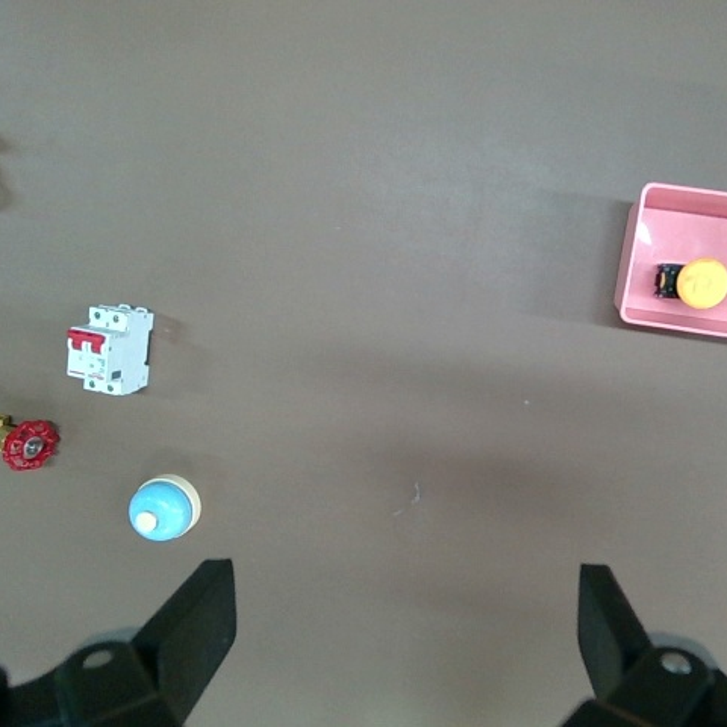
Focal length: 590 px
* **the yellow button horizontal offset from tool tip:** 207 mm to the right
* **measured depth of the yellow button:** 443 mm
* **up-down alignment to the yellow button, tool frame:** 92 mm up
